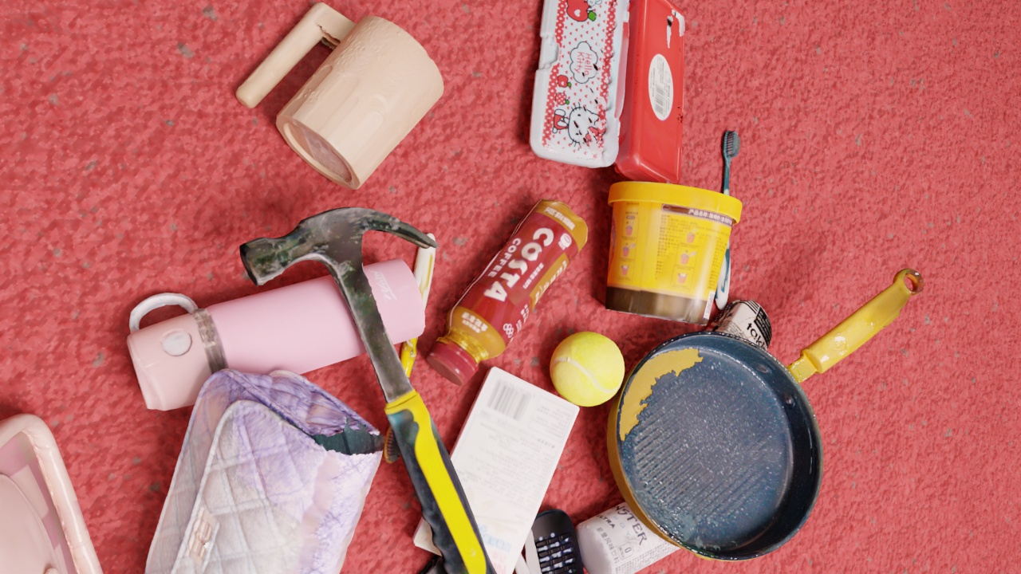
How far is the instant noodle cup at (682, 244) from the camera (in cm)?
66.4
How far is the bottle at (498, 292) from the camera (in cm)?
61.8
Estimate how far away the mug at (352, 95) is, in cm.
55.9
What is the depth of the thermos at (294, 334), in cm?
53.4
